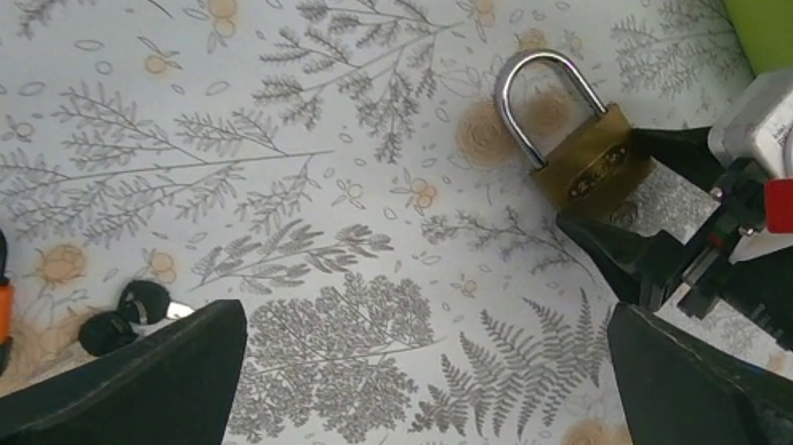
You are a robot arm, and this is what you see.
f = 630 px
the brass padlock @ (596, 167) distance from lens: 0.374 m
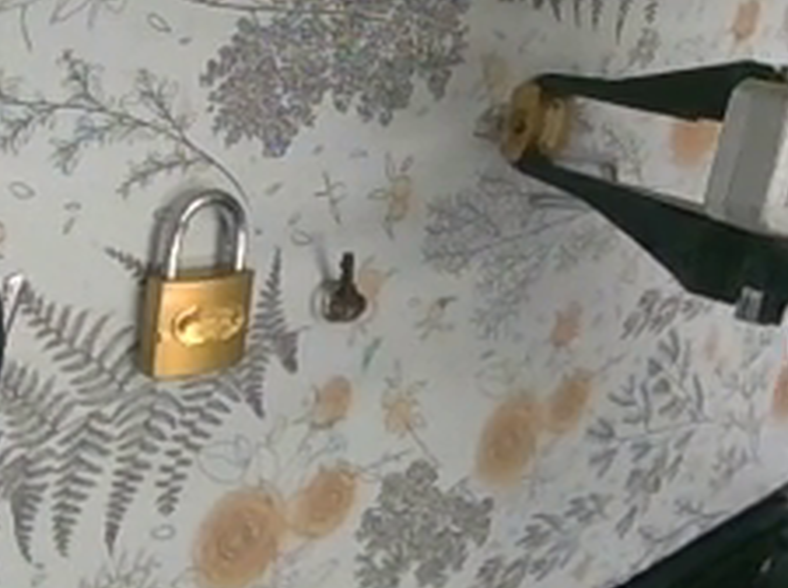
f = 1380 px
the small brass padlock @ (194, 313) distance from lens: 0.421 m
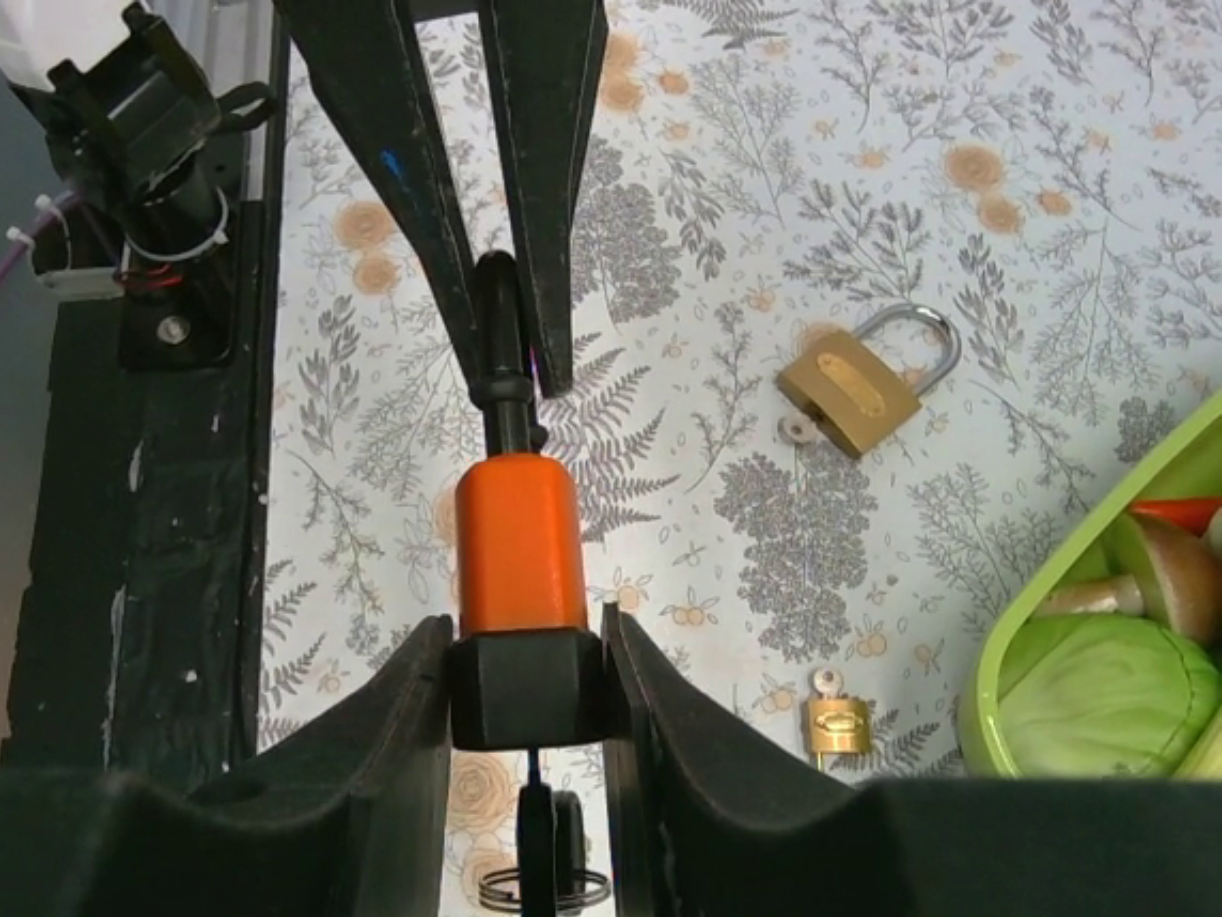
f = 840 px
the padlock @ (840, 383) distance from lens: 0.475 m
